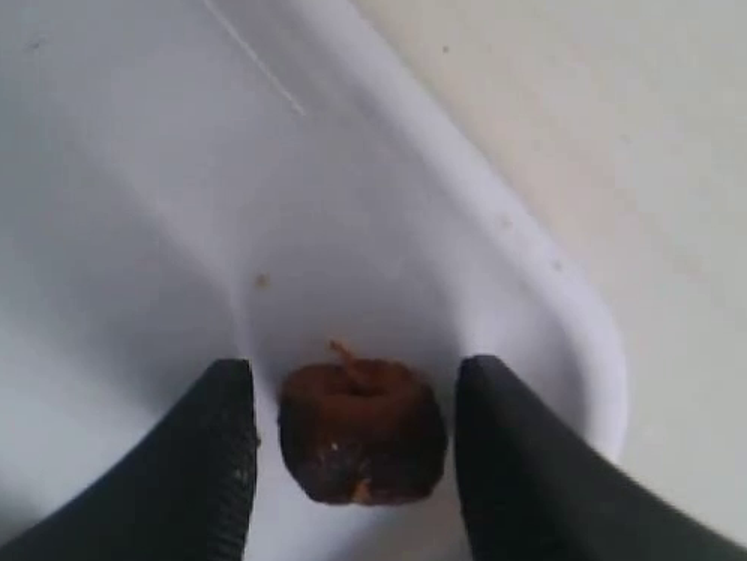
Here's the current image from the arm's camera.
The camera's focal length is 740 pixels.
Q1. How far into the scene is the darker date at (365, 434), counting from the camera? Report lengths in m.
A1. Close to 0.109 m.

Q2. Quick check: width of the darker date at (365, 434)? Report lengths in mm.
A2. Close to 26 mm.

